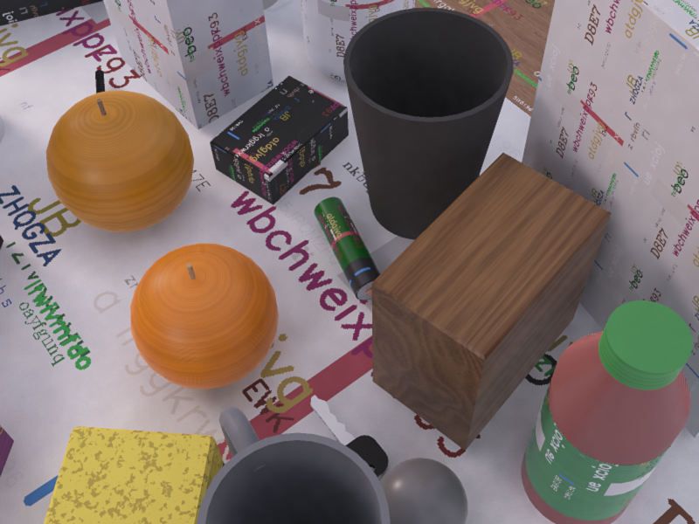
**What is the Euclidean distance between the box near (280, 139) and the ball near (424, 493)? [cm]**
around 24.1 cm

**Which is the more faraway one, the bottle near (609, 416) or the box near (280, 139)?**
the box

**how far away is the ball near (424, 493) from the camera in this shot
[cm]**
around 36.0 cm

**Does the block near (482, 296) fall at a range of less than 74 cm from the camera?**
yep

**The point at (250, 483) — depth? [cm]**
around 33.1 cm

